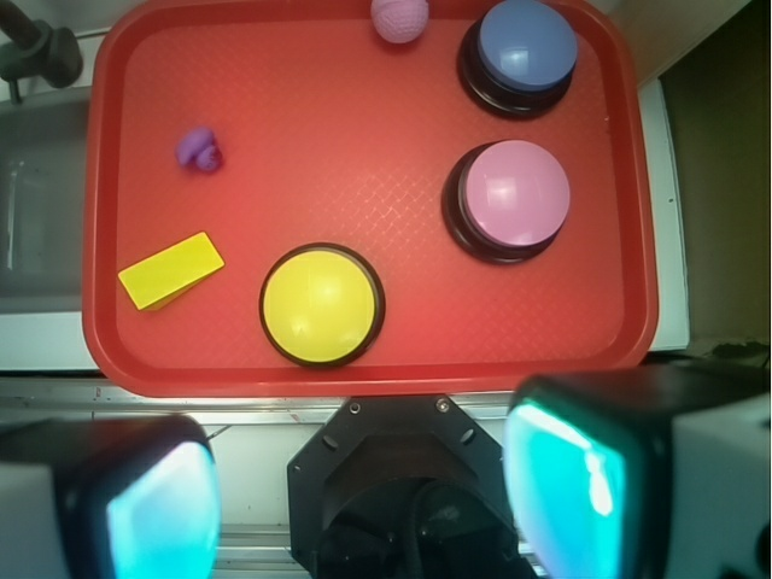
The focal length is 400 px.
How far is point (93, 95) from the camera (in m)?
0.290
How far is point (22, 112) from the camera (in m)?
0.308
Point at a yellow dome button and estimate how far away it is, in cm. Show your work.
Location: (321, 302)
Endpoints: (259, 305), (384, 305)
Apparent size = 384 − 259 = 125 px
Physical size ≈ 8.0 cm
Depth = focal length × physical size ÷ apparent size = 400 × 8.0 ÷ 125 = 25.6 cm
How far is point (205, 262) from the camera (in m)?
0.281
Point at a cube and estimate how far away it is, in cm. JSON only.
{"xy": [173, 269], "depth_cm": 27.3}
